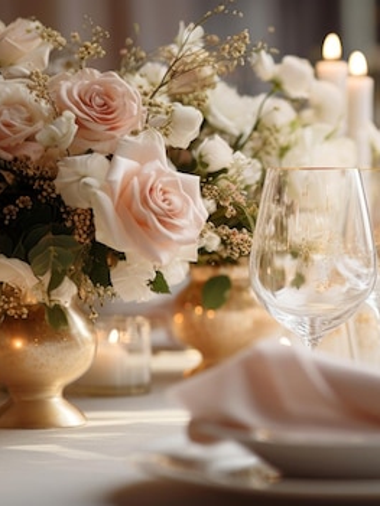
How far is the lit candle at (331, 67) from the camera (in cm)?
183.3
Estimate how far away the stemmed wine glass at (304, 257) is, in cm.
138.5
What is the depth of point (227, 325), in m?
1.767
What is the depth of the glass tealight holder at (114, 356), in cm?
165.9
